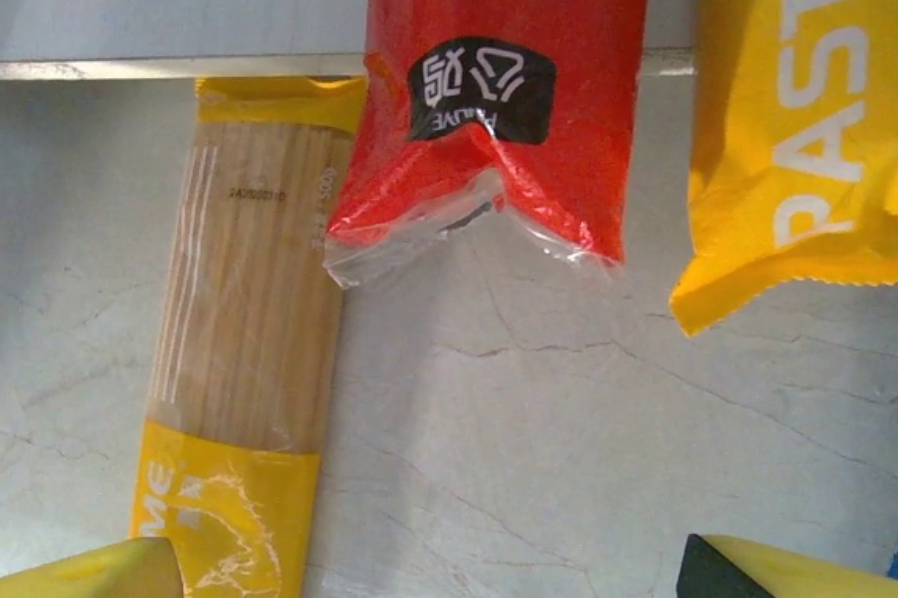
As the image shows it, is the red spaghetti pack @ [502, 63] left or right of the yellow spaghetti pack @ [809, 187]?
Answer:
Left.
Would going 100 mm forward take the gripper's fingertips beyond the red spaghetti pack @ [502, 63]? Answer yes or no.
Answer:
Yes.
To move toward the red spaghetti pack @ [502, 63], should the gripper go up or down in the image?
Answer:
Up.
